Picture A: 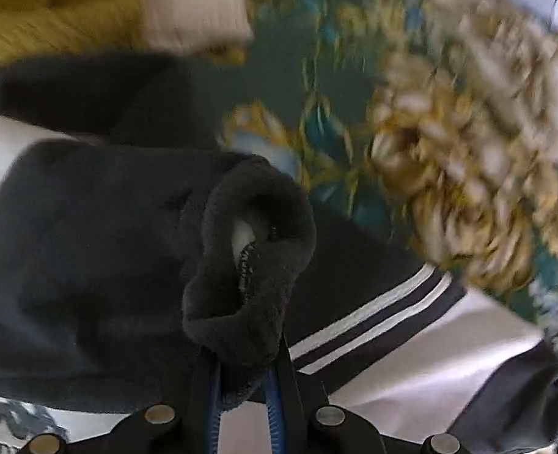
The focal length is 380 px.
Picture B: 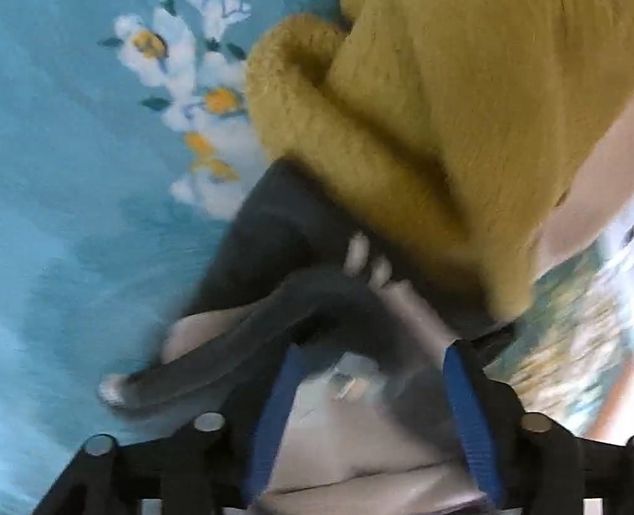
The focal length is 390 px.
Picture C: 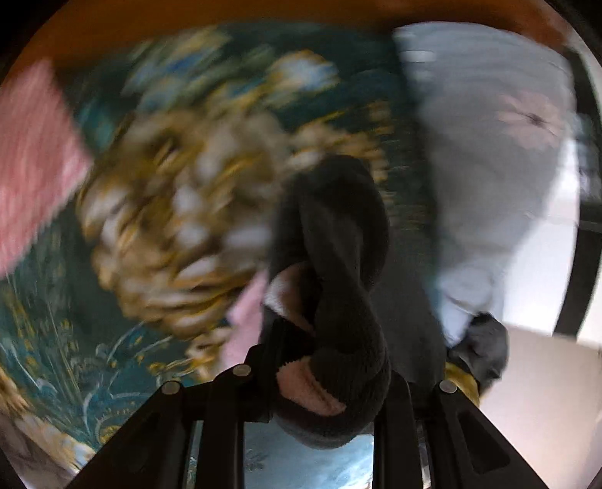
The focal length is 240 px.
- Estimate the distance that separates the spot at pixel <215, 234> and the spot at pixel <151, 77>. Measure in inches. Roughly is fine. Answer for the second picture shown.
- About 5 inches
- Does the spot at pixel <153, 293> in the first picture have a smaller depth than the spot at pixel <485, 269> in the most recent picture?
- Yes
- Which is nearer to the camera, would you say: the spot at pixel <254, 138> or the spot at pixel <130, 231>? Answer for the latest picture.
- The spot at pixel <130, 231>
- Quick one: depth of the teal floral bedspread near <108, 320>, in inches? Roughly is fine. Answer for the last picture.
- About 6 inches
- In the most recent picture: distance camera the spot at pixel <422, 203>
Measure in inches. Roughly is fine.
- About 18 inches
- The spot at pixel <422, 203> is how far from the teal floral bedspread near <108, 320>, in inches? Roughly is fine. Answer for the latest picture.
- About 22 inches
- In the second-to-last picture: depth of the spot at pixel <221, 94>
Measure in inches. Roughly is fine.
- About 9 inches
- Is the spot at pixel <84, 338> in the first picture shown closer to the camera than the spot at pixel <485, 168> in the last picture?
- Yes
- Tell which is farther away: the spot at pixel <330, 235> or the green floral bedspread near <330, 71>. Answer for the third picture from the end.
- The green floral bedspread near <330, 71>
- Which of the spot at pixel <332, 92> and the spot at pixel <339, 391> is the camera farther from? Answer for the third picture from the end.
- The spot at pixel <332, 92>
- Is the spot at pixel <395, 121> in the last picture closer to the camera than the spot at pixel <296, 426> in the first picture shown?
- No
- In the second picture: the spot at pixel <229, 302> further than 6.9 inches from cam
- Yes
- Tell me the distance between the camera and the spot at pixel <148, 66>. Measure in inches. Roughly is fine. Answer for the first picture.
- About 8 inches
